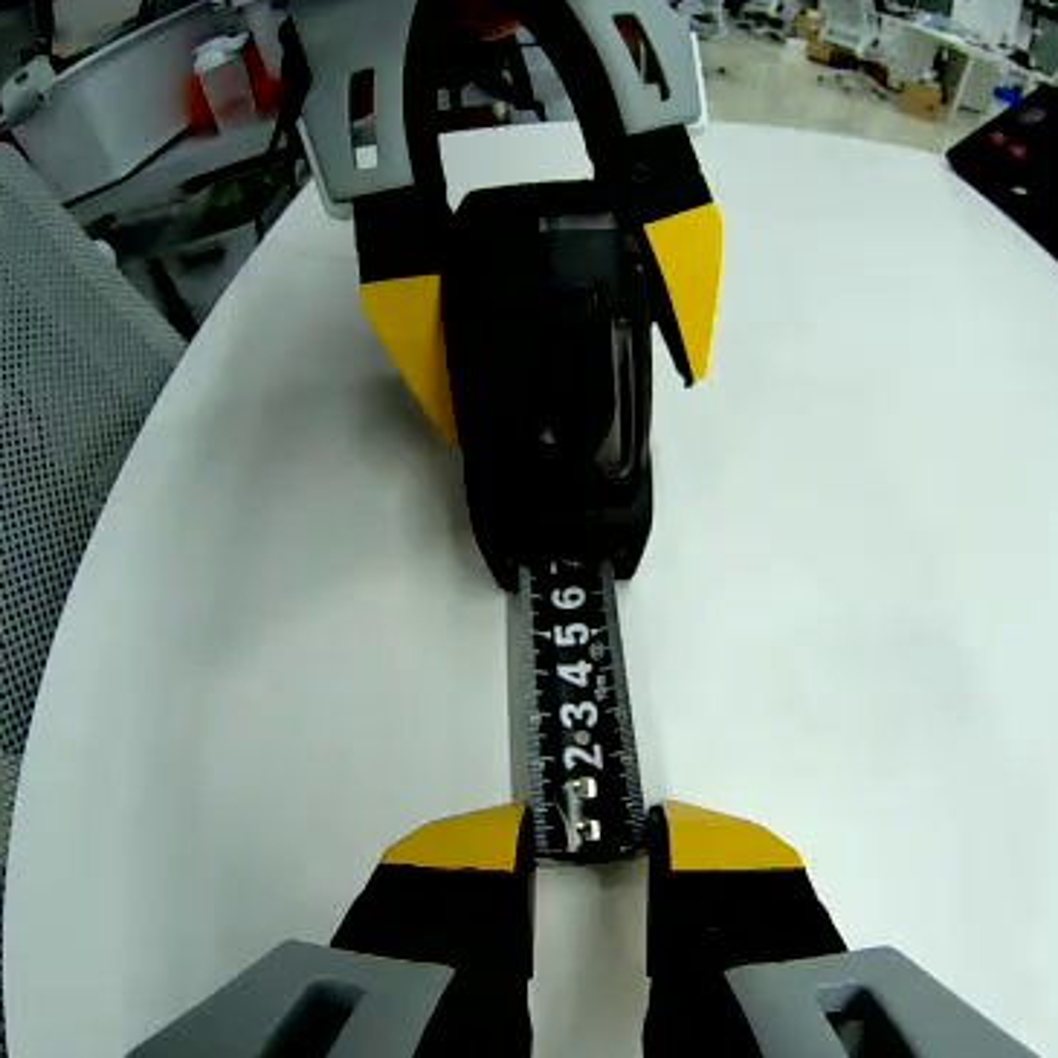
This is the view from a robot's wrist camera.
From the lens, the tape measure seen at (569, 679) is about 5.3 inches away.
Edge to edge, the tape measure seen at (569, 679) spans 0.9 inches.
